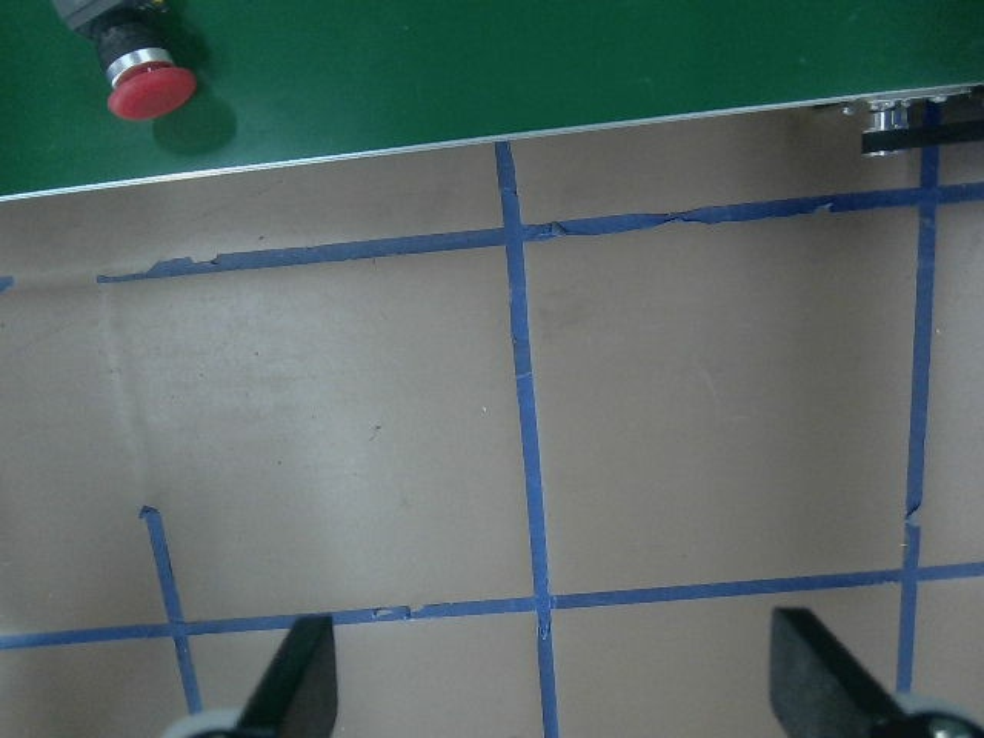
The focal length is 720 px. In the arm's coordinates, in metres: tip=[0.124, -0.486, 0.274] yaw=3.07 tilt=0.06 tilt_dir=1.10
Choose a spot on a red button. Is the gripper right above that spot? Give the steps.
Red button: pixel (151, 93)
Where the gripper would land: (526, 386)
Offset right in the image ≈ -0.166 m
Offset up in the image ≈ 0.154 m
Image right, in the arm's axes = (cos(yaw), sin(yaw)) = (cos(3.07), sin(3.07)) = (-0.997, 0.072)
Image up, in the arm's axes = (-sin(yaw), cos(yaw)) = (-0.072, -0.997)
Move = offset right × image right + offset up × image up = -0.166 × (-0.997, 0.072) + 0.154 × (-0.072, -0.997) = (0.154, -0.165) m
Target = tip + move = (0.124, -0.486) + (0.154, -0.165) = (0.278, -0.651) m
Length of the move = √(0.154² + (-0.165)²) = 0.226 m
Lined up (within 0.02 m)? 0.226 ≥ 0.02, so no
